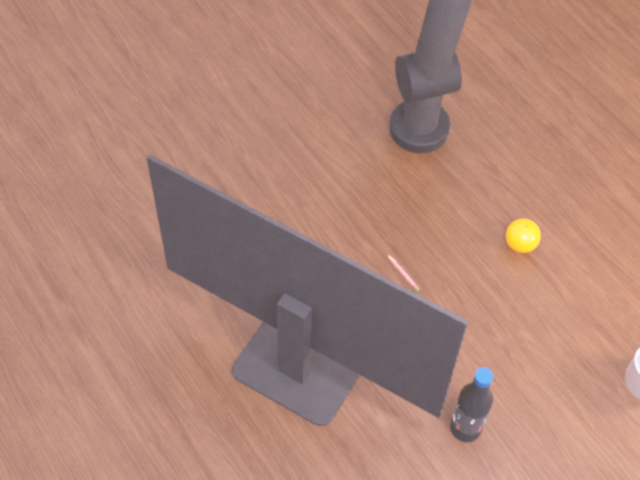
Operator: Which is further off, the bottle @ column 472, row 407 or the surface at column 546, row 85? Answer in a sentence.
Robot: Of the bottle @ column 472, row 407 and the surface at column 546, row 85, the one with the larger depth is the surface at column 546, row 85.
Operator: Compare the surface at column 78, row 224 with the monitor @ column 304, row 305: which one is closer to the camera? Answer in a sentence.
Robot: Depth-wise, of the surface at column 78, row 224 and the monitor @ column 304, row 305, the nearer is the monitor @ column 304, row 305.
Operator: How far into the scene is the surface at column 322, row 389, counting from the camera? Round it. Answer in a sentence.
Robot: From the viewpoint of this photo, the surface at column 322, row 389 is 211cm away.
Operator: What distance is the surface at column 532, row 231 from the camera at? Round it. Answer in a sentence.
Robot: The depth of the surface at column 532, row 231 is 224cm.
